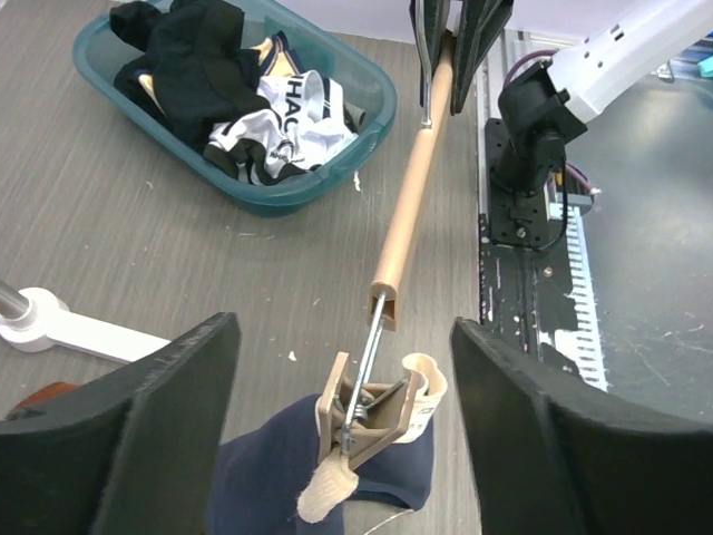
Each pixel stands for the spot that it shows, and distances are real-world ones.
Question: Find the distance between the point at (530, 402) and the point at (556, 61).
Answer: 0.488 metres.

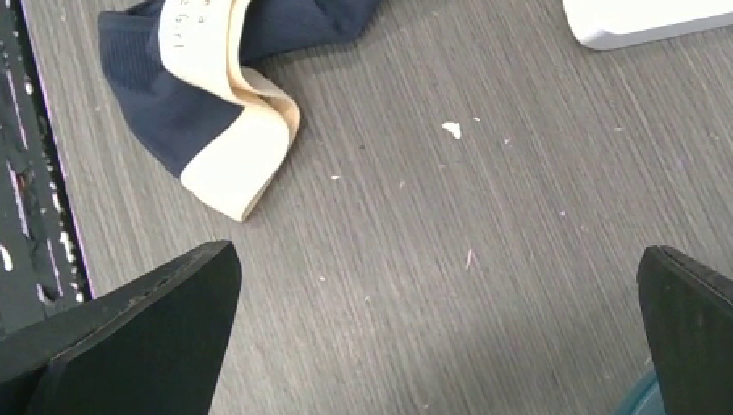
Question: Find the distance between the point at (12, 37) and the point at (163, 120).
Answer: 0.107 metres.

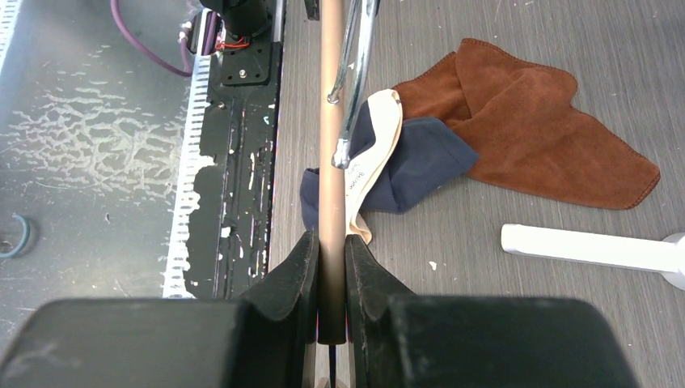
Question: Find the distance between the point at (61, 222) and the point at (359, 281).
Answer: 0.536 metres.

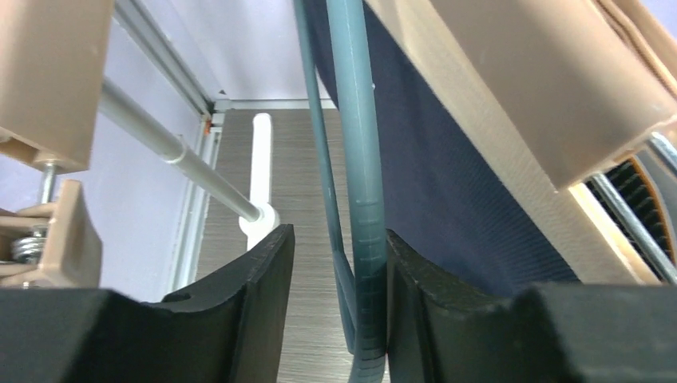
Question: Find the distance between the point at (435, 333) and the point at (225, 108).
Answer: 0.665 metres.

